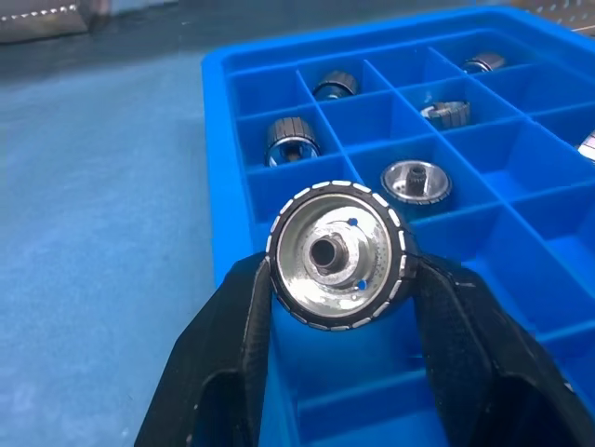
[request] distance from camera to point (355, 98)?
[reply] The range from the camera to point (355, 98) is 220 mm.
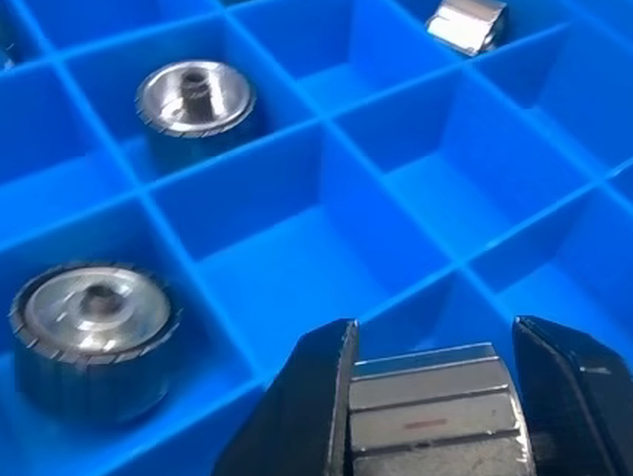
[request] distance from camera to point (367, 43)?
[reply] The range from the camera to point (367, 43) is 208 mm.
